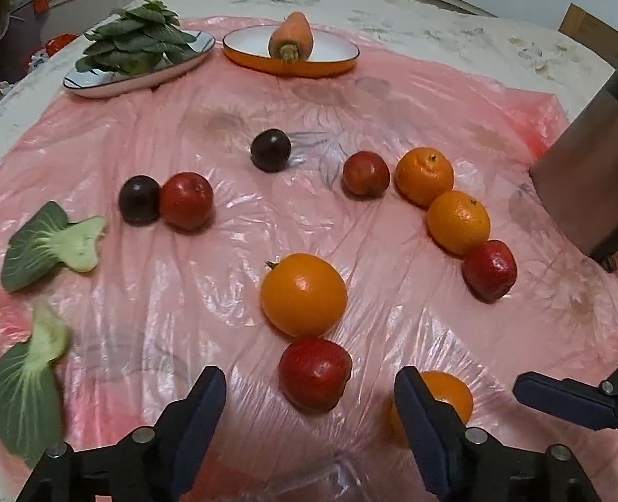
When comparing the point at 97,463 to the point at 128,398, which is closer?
the point at 97,463

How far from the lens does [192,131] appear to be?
218mm

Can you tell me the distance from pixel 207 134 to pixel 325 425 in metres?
0.21

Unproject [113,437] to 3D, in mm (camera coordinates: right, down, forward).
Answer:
(-89, 80, 104)

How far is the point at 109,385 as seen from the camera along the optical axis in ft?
0.38

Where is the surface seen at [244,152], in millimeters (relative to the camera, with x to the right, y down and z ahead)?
(-45, -70, 215)

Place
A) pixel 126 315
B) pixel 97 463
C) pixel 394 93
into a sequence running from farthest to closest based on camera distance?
pixel 394 93
pixel 126 315
pixel 97 463

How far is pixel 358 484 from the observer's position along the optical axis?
11.0 cm

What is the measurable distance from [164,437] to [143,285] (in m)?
0.10

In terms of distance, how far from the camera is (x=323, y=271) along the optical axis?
143mm

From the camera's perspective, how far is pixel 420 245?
192mm

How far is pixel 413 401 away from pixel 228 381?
3.20 inches

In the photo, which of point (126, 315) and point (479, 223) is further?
point (479, 223)

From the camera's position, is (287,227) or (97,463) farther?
(287,227)

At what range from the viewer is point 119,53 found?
231mm

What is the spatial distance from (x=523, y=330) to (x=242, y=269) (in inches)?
6.86

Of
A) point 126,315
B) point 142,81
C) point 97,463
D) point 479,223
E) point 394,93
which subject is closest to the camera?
point 97,463

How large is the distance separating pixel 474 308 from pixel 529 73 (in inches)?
34.80

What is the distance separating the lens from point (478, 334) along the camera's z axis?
0.16 metres

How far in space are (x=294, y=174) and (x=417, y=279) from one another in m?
0.11

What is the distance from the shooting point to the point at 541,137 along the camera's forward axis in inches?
13.15

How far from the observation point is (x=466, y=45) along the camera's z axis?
2.107 ft

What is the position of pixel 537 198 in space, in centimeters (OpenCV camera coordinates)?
(24.3, -6.5, 27.4)
